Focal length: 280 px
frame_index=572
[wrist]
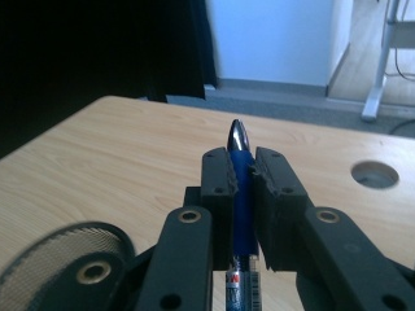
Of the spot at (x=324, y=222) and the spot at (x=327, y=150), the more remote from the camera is the spot at (x=327, y=150).
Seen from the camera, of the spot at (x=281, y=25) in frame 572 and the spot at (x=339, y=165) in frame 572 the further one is the spot at (x=281, y=25) in frame 572.
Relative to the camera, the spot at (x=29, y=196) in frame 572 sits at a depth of 39.8 centimeters.
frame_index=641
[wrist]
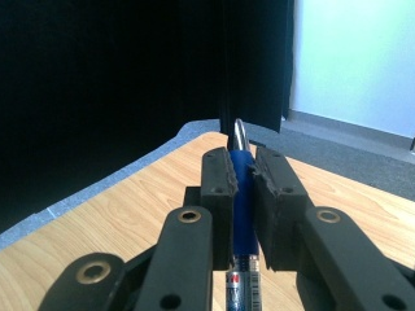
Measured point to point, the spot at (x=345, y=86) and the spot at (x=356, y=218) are 149.2 centimeters apart.
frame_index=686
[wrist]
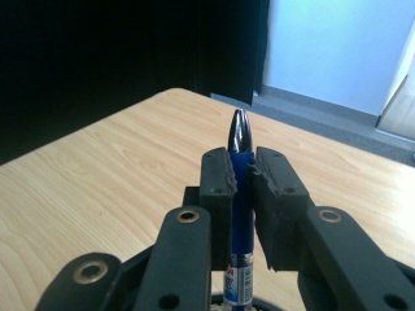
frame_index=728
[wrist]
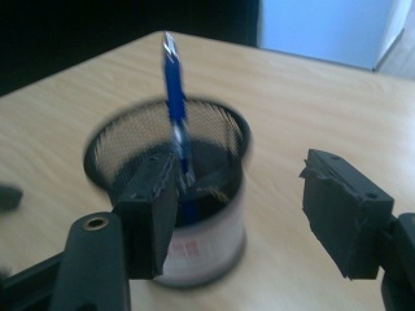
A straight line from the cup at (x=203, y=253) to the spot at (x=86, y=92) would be 34.8 centimeters long.
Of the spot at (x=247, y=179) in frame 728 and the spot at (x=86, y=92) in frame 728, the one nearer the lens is the spot at (x=247, y=179) in frame 728.
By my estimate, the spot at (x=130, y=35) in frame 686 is 119.7 centimeters from the camera.
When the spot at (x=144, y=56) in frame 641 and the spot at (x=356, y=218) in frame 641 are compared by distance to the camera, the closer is the spot at (x=356, y=218) in frame 641.
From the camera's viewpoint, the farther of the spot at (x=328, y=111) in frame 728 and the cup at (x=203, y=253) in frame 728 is the spot at (x=328, y=111) in frame 728.
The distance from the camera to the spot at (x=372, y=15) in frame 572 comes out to 286.9 centimeters.
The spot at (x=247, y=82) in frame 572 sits 194.5 centimeters from the camera.
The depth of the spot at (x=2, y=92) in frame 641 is 87.6 centimeters.
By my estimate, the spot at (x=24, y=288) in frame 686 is 24.4 centimeters from the camera.
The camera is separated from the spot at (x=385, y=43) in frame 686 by 138.1 centimeters.
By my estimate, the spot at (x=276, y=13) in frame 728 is 174.2 centimeters from the camera.
